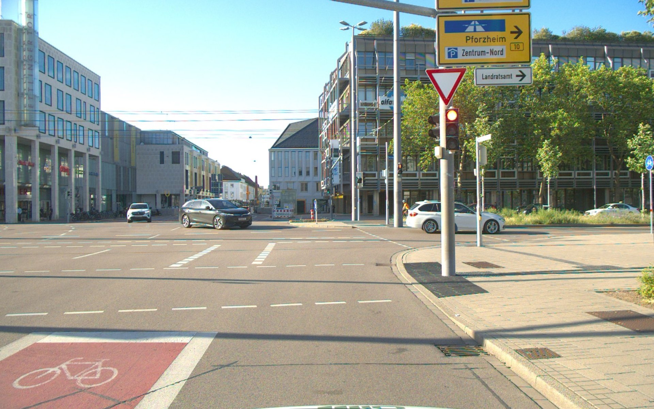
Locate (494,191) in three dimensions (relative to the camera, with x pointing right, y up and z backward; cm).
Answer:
(2037, 117, -6924)

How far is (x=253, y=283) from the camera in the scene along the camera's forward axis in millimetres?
10175

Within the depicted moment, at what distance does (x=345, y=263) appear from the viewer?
529 inches

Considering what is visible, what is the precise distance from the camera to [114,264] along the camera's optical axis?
13.2 meters

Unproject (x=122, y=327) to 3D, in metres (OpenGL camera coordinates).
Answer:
(-2.55, -1.46, -6.67)

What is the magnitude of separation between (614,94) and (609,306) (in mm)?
57608

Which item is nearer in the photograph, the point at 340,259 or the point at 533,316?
the point at 533,316

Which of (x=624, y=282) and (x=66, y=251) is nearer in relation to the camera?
(x=624, y=282)

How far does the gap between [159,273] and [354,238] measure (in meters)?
11.7

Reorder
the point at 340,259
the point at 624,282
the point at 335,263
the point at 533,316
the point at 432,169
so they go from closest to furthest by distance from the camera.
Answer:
the point at 533,316 < the point at 624,282 < the point at 335,263 < the point at 340,259 < the point at 432,169

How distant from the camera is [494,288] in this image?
9341mm

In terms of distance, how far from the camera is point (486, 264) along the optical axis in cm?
1315

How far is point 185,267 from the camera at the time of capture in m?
12.7

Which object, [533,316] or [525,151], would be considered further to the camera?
[525,151]

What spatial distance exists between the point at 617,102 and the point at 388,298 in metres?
65.0

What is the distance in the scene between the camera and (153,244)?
19.8m

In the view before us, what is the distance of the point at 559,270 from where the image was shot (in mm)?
11500

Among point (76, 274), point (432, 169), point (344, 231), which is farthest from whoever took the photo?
point (432, 169)

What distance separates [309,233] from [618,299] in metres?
17.7

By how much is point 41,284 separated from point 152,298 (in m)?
2.81

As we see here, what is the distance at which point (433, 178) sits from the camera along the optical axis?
67.9 metres

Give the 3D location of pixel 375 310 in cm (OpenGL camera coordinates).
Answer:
(61, -147, -777)

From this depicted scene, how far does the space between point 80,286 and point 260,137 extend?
91.6 feet
